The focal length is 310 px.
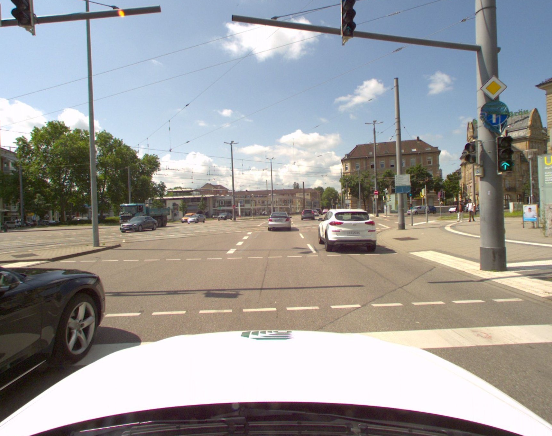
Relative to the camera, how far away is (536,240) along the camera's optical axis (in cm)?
1201

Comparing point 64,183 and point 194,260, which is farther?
point 64,183

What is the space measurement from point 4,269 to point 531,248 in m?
13.2

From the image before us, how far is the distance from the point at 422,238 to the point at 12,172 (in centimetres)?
6942

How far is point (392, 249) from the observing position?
12650mm

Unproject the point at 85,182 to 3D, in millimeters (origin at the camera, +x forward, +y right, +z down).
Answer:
(58419, -36796, -6769)

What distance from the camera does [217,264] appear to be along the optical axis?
9.20 metres

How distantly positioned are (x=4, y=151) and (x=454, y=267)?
90714 mm

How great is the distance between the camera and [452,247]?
39.1 feet

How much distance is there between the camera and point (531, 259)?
863 cm

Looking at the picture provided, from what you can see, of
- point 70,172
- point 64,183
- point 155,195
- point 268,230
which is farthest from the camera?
point 155,195

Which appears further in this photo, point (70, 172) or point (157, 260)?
point (70, 172)

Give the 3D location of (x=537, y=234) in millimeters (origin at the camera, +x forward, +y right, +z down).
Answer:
(13956, 11173, 690)

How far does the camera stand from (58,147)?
171 feet

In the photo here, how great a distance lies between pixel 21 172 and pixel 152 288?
6480 centimetres

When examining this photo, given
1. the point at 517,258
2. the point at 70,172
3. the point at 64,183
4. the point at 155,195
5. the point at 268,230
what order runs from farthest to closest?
the point at 155,195 > the point at 70,172 > the point at 64,183 > the point at 268,230 > the point at 517,258

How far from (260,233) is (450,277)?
14898 mm

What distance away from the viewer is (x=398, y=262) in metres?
9.27

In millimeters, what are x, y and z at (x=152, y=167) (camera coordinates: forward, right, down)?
(75180, -30559, -12324)

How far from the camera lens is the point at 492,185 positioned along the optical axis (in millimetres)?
79633

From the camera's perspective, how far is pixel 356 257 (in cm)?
1051

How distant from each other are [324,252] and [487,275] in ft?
17.7

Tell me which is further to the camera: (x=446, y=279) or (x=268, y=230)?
(x=268, y=230)
